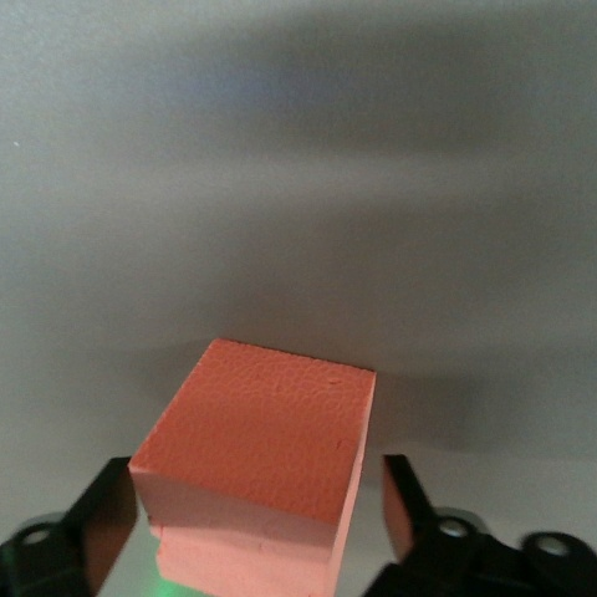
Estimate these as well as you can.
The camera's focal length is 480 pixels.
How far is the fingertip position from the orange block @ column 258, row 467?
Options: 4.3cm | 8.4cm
4.3cm
